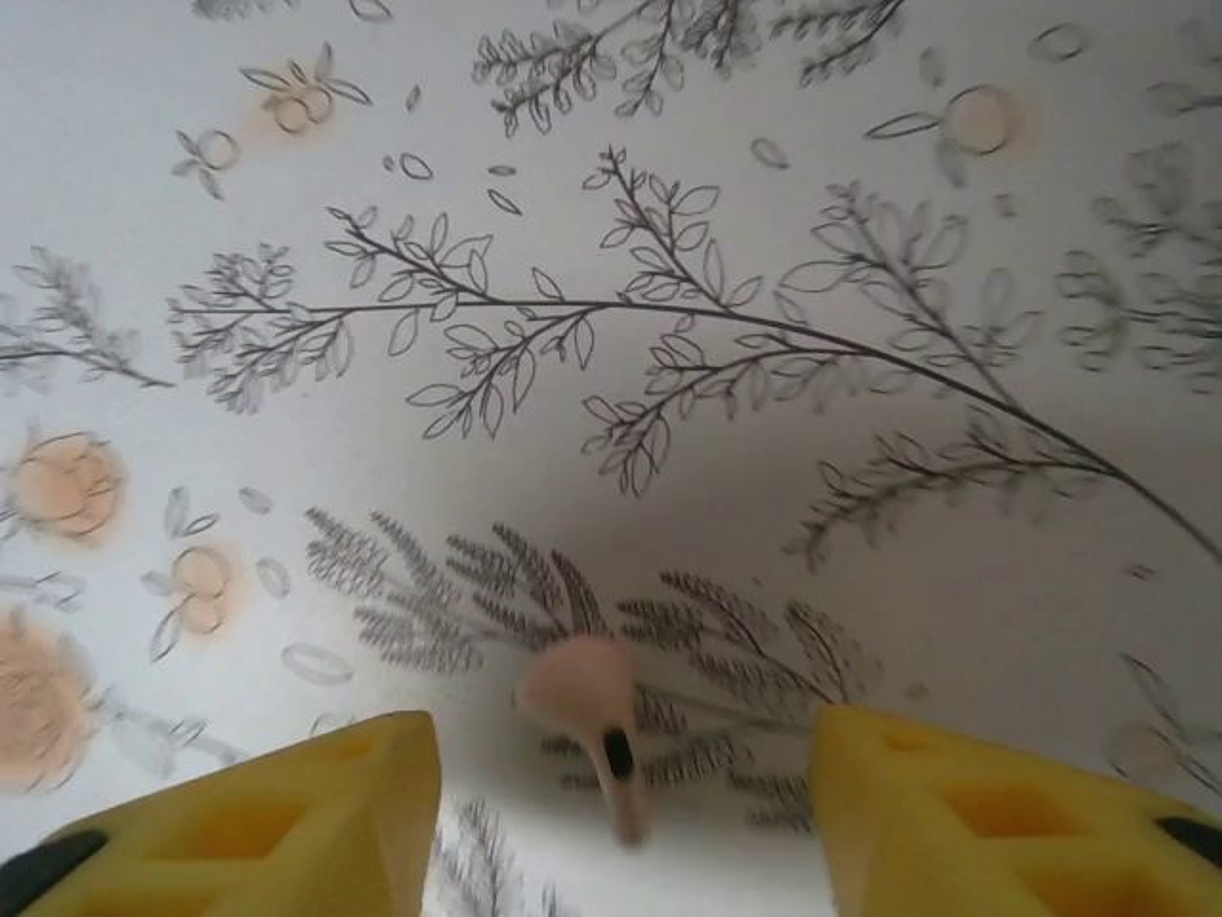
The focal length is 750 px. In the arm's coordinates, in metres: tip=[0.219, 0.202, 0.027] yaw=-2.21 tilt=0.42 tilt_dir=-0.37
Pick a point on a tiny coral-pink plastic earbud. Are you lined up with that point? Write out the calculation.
Tiny coral-pink plastic earbud: at (579, 686)
Spot straight below the gripper: (637, 699)
Error right in the image ≈ -0.009 m
Error up in the image ≈ 0.002 m
Image right, in the arm's axes = (cos(yaw), sin(yaw)) = (cos(-2.21), sin(-2.21)) = (-0.597, -0.803)
Image up, in the arm's axes = (-sin(yaw), cos(yaw)) = (0.803, -0.597)
Move = error right × image right + error up × image up = -0.009 × (-0.597, -0.803) + 0.002 × (0.803, -0.597) = (0.007, 0.006) m
Goal = tip + move = (0.219, 0.202) + (0.007, 0.006) = (0.226, 0.208) m
Length of the move = √(0.007² + 0.006²) = 0.009 m
Lined up (within 0.02 m)? 0.009 < 0.02, so yes
